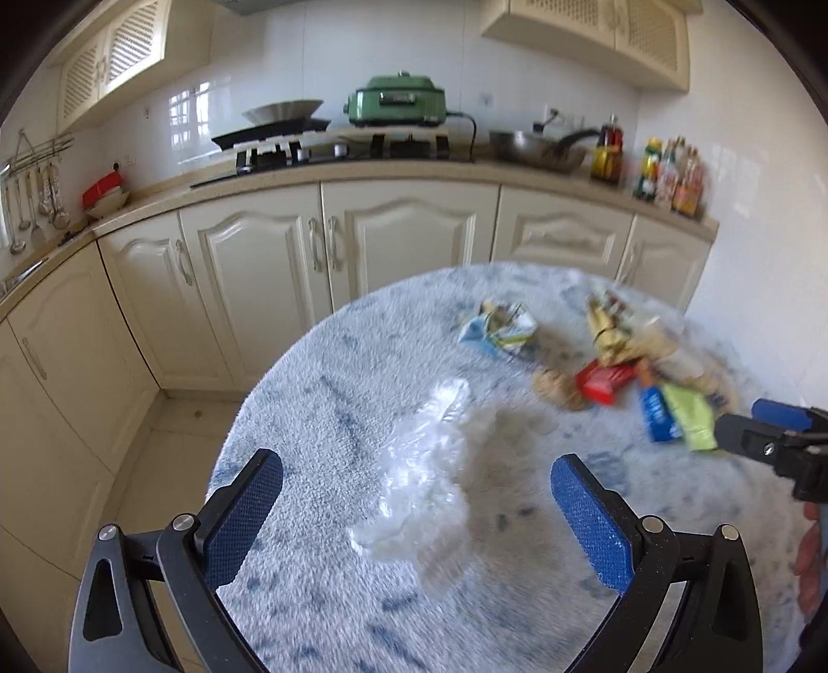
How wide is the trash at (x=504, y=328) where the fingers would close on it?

44 millimeters

